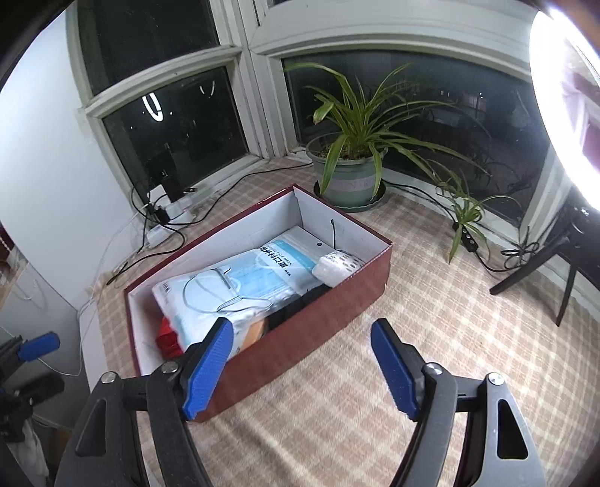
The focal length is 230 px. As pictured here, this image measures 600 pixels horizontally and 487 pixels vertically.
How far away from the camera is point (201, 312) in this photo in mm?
226

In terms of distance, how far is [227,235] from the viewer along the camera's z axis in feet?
1.06

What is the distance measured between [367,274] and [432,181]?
344 millimetres

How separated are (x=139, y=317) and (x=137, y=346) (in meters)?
0.06

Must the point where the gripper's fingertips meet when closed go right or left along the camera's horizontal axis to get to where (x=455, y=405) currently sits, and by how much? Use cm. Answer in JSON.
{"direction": "right", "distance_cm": 4.7}

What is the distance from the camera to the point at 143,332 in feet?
0.79

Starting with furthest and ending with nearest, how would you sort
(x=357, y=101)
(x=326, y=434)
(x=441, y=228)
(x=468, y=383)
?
(x=441, y=228)
(x=357, y=101)
(x=326, y=434)
(x=468, y=383)

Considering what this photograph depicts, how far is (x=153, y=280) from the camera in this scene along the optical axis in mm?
280

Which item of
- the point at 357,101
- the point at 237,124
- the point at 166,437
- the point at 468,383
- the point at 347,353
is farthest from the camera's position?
the point at 237,124

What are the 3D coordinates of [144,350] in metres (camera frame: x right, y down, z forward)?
(-0.187, 0.108, 0.217)

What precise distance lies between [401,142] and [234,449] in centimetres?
51.7

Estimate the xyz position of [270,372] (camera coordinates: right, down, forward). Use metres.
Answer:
(-0.034, 0.123, 0.233)

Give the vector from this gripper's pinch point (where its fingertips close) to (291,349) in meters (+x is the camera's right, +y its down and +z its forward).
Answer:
(-0.011, 0.057, 0.102)

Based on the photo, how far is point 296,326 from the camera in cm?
20.6

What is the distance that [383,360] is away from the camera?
9.3 cm

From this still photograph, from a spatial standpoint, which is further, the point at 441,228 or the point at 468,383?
the point at 441,228

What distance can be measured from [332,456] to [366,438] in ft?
0.14

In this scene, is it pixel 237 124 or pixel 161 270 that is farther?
pixel 237 124

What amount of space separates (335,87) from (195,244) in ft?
1.51

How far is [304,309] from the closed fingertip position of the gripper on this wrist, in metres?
0.07

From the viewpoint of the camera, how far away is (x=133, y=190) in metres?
0.43

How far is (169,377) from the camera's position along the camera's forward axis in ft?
0.21

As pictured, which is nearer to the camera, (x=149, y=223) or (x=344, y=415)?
(x=344, y=415)

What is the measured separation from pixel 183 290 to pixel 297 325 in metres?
0.14

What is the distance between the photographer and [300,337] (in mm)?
224

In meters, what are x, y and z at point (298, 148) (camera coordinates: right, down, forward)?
(-0.008, -0.343, 0.649)

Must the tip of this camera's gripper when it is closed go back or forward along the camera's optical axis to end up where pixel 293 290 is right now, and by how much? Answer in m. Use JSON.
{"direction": "forward", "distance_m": 0.148}
